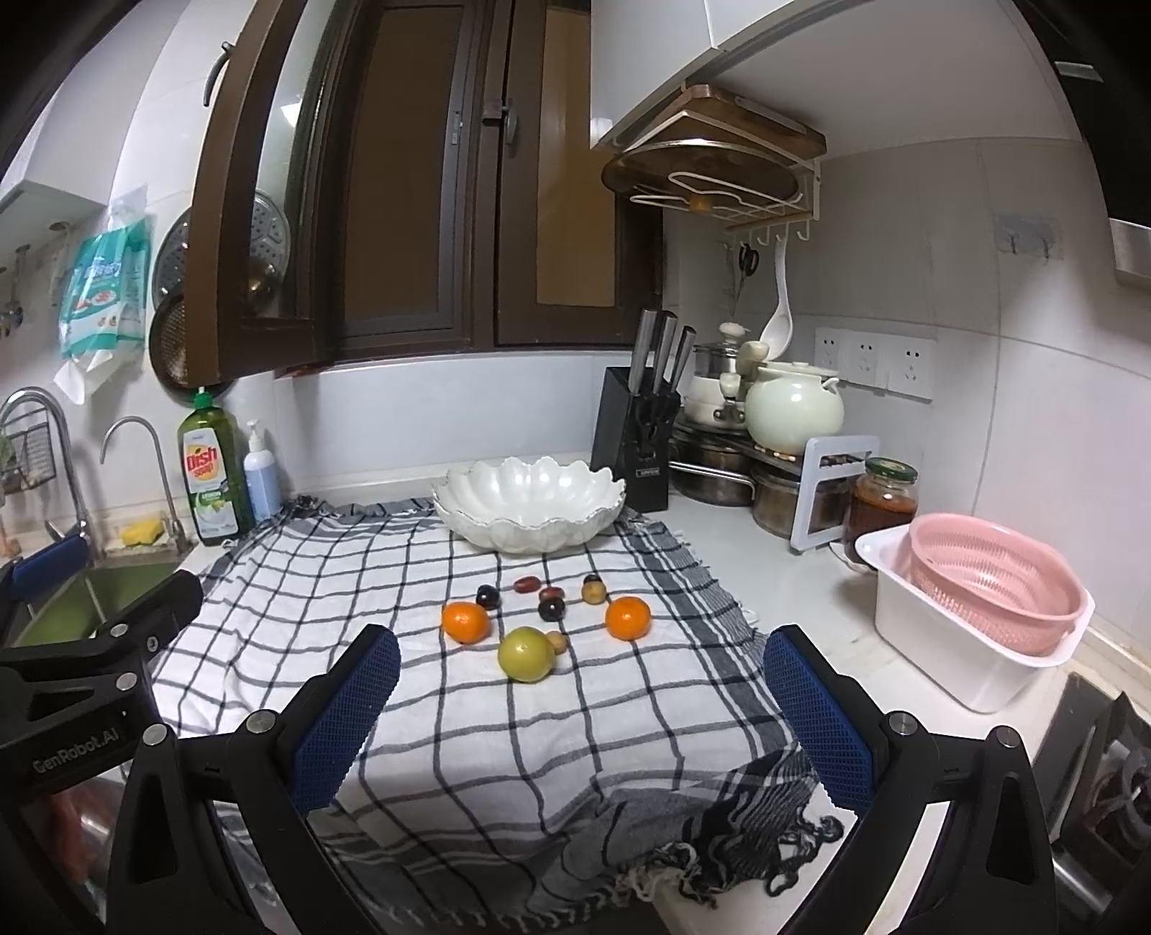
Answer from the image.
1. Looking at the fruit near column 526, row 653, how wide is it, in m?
Roughly 0.050 metres.
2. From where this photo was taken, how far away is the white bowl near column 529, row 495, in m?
Roughly 0.748 metres.
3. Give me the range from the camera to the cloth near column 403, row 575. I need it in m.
Roughly 0.523 metres.
